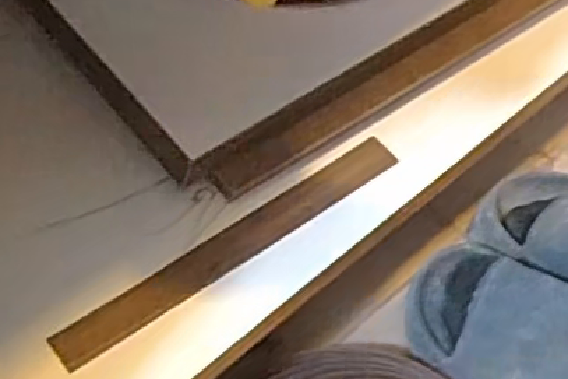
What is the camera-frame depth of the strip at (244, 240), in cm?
51.5
